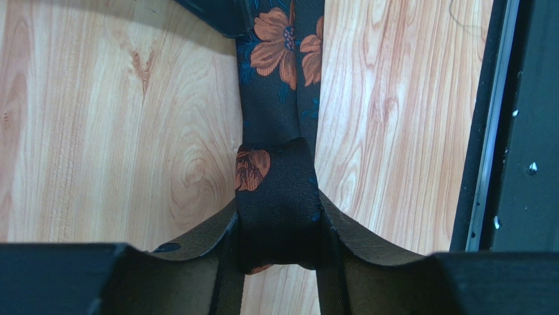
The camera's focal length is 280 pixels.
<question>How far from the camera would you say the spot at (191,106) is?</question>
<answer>160 millimeters.</answer>
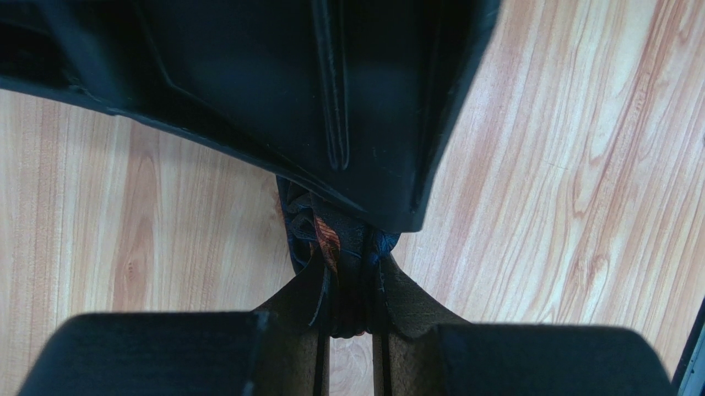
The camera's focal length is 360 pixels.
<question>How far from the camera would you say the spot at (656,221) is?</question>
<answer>164 millimeters.</answer>
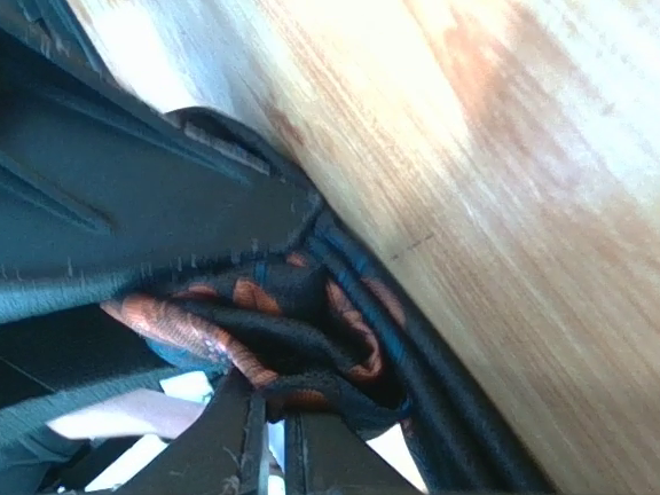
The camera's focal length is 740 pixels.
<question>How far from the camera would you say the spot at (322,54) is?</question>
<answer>100 millimeters.</answer>
